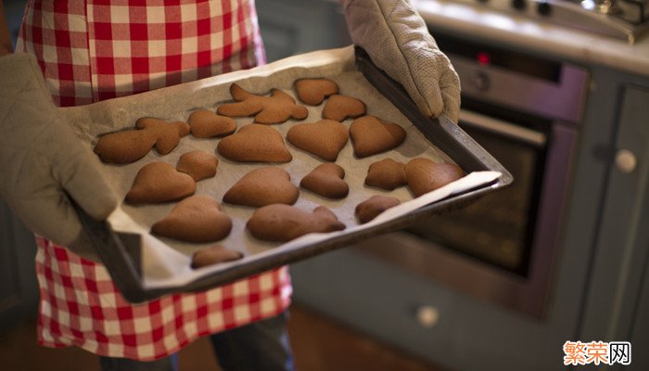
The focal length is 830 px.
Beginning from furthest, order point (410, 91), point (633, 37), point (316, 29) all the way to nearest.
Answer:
point (316, 29), point (633, 37), point (410, 91)

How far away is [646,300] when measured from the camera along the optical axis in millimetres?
1522

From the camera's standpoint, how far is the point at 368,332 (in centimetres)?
196

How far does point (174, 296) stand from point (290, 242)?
16.2 inches

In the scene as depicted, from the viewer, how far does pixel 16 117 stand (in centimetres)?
85

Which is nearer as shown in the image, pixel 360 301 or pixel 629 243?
pixel 629 243

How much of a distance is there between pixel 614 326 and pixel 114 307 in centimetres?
95

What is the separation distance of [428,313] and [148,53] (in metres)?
0.96

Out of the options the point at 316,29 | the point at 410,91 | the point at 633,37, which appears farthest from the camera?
the point at 316,29

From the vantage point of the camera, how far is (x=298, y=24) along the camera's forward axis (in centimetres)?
176

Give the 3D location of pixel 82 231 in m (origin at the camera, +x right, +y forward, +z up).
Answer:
(-0.25, 0.84, -0.05)

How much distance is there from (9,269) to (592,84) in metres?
1.24

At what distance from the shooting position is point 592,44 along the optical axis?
1.44 meters

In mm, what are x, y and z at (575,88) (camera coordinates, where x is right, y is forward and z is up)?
(443, 1464, 171)

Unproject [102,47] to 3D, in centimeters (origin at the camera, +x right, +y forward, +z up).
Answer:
(-29, 108, 18)

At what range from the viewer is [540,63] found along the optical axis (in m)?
1.49

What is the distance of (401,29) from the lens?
3.43 feet

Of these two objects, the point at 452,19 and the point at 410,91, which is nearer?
the point at 410,91

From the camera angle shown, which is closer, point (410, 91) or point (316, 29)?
point (410, 91)

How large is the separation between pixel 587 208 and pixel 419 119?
2.10ft

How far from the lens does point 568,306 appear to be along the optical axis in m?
1.62

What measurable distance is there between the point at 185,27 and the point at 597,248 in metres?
0.88

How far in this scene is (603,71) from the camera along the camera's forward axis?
1436 mm
